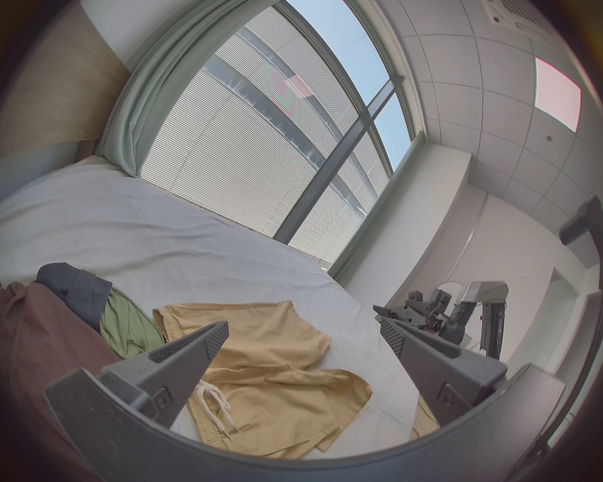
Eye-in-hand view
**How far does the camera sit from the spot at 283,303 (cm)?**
59.1 cm

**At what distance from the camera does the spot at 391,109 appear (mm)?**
1601 mm

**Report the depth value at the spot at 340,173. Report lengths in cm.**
163.2 cm

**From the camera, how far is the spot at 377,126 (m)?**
1.608 m

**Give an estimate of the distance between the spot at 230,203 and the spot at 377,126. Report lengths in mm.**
1887 mm

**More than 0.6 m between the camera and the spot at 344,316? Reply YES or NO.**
YES

